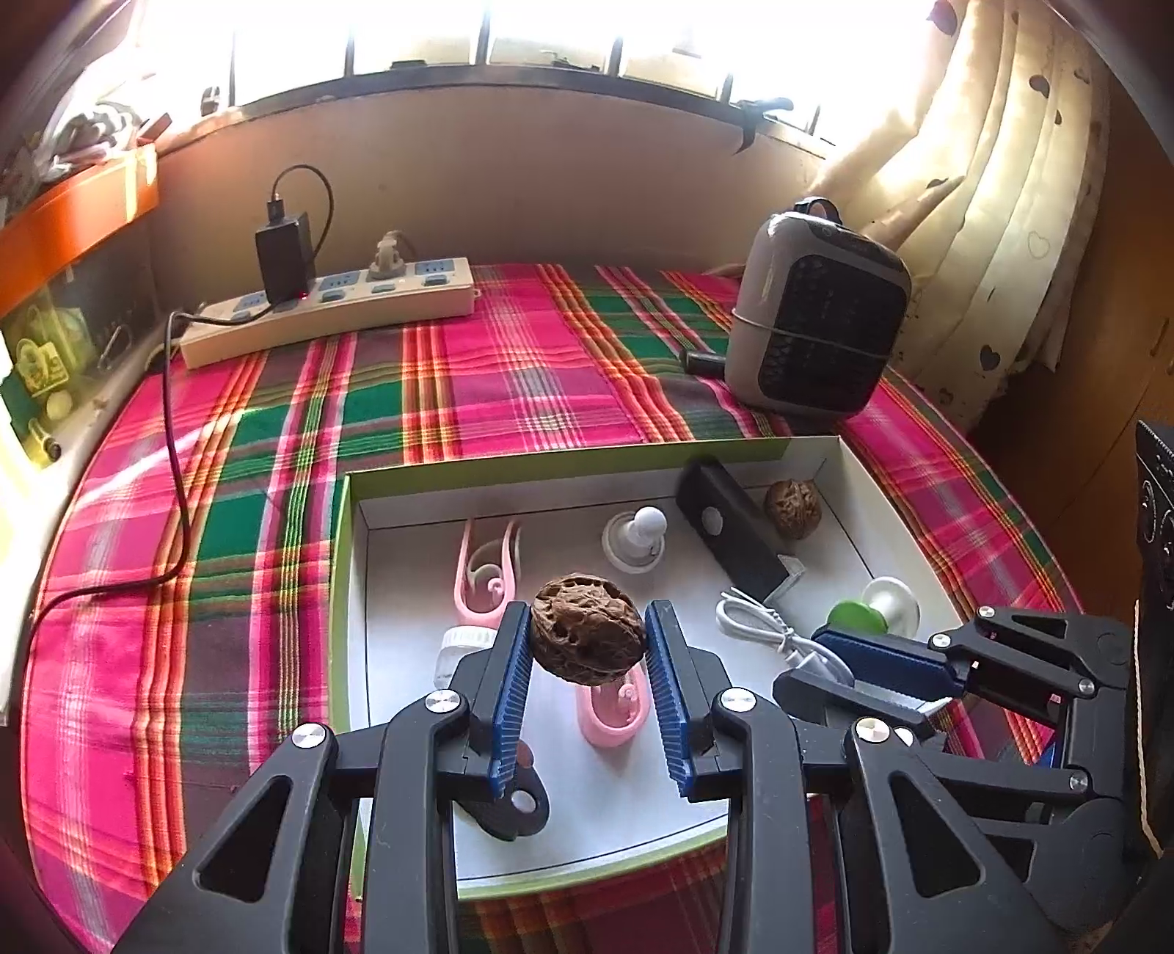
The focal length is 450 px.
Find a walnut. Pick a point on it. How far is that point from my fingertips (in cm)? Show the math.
Where the fingertips would meet: pixel (586, 616), depth ≈ 13.1 cm
Walnut: pixel (585, 624), depth ≈ 10.4 cm
Forward = object depth - fingertip depth = 10.4 - 13.1 = -2.7 cm
Right of the fingertips ≈ 0.0 cm
Down from the fingertips ≈ -0.5 cm
Straight-line distance = √(forward² + right² + down²) = √((-2.7)² + 0.0² + (-0.5)²) = 2.7 cm
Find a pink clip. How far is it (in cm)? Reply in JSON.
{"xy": [613, 710], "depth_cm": 13.3}
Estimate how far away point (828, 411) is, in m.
0.271
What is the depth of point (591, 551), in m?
0.188
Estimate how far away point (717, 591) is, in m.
0.183
